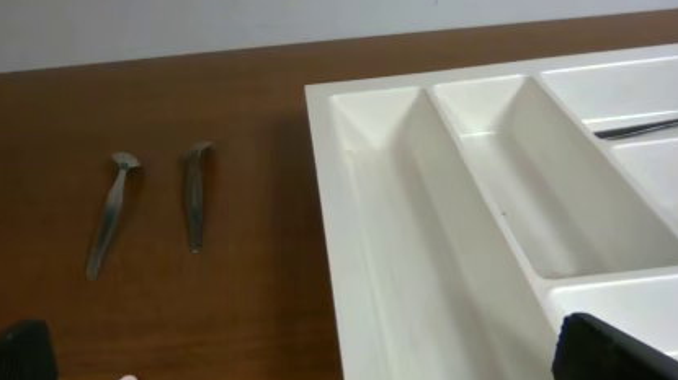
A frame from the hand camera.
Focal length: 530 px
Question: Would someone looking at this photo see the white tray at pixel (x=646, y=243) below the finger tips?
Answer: No.

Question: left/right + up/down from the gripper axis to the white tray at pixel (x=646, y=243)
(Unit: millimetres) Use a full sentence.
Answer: The alignment correction needed for the white tray at pixel (x=646, y=243) in the gripper's own frame is 178 mm right and 91 mm down.

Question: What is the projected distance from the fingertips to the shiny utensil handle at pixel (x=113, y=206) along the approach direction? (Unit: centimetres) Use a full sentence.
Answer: Looking down the gripper's axis, the fingertips are behind the shiny utensil handle at pixel (x=113, y=206) by 26.4 cm.

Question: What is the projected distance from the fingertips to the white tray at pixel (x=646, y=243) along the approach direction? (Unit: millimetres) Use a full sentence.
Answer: Only counting the approach direction, the white tray at pixel (x=646, y=243) is forward of the fingertip plane by 159 mm.

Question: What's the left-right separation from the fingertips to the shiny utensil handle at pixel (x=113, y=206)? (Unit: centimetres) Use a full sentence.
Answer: The horizontal offset in the image from the tool tip to the shiny utensil handle at pixel (x=113, y=206) is 14.4 cm left.

